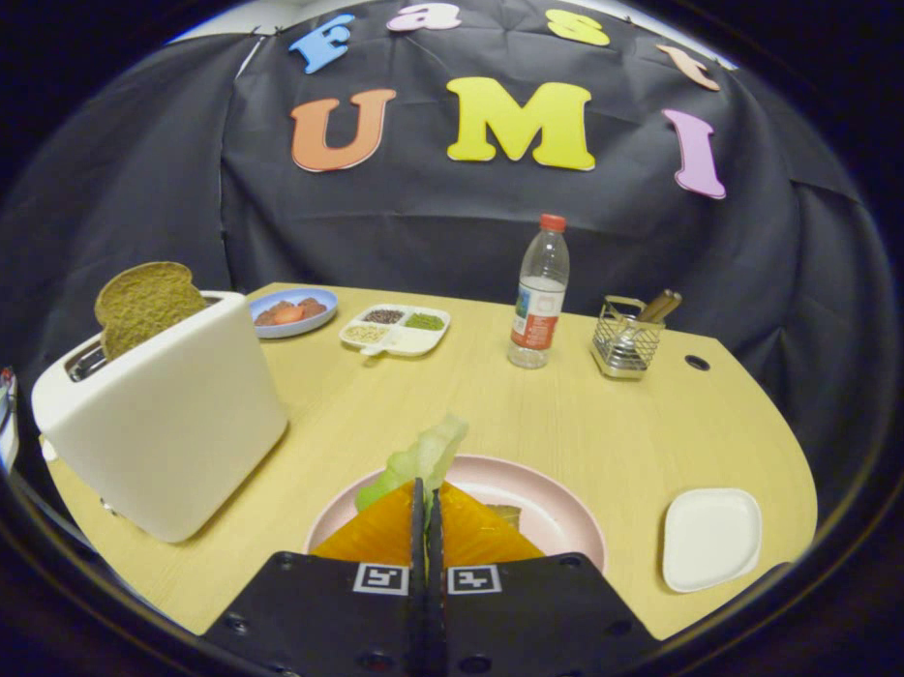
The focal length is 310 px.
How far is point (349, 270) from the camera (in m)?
0.807
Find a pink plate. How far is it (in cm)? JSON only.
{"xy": [551, 510], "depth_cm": 20.5}
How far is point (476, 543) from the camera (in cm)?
8.4
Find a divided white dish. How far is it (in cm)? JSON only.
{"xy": [395, 330], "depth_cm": 50.3}
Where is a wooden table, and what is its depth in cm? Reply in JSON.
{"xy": [489, 408], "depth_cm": 35.5}
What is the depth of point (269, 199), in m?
0.720
